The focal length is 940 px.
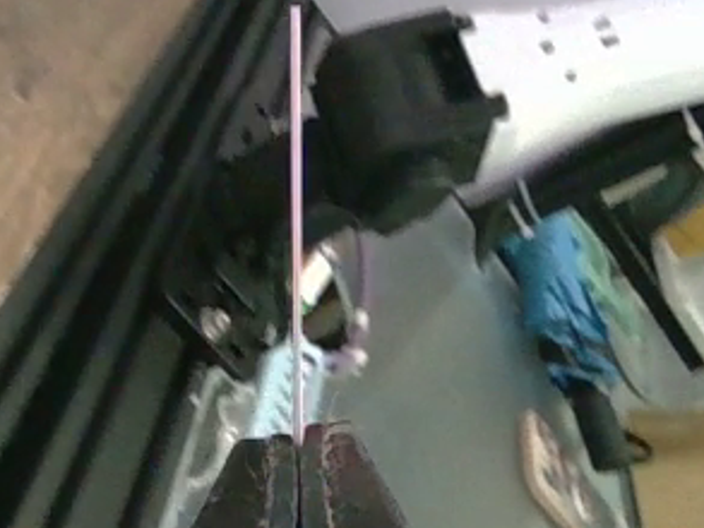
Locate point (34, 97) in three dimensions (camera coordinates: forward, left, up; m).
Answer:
(0.411, 0.143, 0.075)

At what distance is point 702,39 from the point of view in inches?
17.28

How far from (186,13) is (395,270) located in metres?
0.228

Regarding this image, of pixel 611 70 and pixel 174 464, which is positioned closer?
pixel 174 464

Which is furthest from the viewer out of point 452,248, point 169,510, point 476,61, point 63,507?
point 452,248

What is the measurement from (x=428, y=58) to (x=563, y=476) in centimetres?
42.5

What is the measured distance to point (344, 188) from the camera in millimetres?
442

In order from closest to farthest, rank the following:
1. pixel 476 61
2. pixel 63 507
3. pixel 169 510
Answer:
pixel 63 507 → pixel 169 510 → pixel 476 61

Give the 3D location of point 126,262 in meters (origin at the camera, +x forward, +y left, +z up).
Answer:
(0.418, 0.101, 0.001)

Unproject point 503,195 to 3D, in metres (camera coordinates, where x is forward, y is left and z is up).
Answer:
(0.825, -0.130, 0.061)

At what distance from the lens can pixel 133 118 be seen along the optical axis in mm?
472

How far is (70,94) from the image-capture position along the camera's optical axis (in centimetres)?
43.3

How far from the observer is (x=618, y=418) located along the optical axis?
84.7cm

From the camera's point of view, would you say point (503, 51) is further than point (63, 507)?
Yes

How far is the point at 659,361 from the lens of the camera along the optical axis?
1.406 meters

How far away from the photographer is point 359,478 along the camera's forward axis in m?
0.082

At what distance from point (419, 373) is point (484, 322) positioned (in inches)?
6.08

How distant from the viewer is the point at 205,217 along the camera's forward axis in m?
0.472

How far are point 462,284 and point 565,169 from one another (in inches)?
5.56

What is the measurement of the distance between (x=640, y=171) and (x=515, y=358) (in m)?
0.186

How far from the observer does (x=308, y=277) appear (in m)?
0.538

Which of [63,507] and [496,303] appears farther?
[496,303]

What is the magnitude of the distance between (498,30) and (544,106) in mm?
43
